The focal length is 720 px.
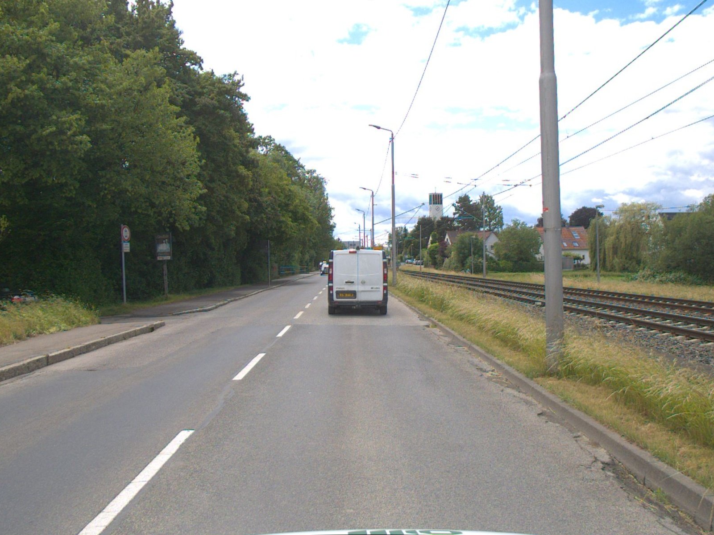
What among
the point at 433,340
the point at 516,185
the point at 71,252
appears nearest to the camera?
the point at 433,340

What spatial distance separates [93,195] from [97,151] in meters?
2.16

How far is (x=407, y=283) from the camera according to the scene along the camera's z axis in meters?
33.0

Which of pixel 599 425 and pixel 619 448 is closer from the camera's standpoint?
pixel 619 448

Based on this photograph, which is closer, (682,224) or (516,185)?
(516,185)

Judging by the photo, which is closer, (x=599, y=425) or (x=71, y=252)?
(x=599, y=425)

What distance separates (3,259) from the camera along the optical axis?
93.0 ft

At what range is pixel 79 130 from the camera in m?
23.9

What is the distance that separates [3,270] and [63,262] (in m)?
2.36

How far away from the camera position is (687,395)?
5.89 metres

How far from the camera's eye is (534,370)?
948 cm

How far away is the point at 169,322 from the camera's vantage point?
2249 cm

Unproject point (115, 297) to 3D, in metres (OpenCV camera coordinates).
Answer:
(-10.74, 1.29, 32.28)

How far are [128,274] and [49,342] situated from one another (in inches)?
768

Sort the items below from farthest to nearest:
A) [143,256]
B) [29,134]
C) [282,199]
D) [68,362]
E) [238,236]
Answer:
[282,199] > [238,236] > [143,256] > [29,134] > [68,362]

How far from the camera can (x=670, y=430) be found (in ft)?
20.0

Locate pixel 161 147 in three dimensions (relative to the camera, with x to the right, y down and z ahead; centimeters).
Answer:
(-721, -421, 2661)

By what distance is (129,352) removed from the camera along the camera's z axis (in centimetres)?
1412

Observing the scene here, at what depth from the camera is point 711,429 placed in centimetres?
564

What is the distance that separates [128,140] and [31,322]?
10309 millimetres

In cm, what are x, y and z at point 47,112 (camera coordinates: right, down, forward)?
(-997, -478, 2331)

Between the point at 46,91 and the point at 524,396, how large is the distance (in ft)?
68.9

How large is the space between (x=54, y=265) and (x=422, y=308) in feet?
47.5
